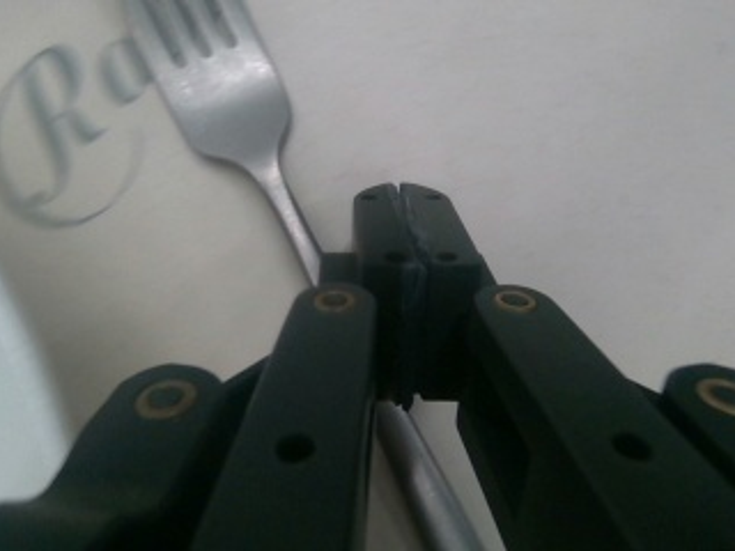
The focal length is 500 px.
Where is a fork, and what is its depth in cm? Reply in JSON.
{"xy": [242, 113], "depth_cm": 11.0}
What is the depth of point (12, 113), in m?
0.10
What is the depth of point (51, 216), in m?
0.10
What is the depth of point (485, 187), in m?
0.12
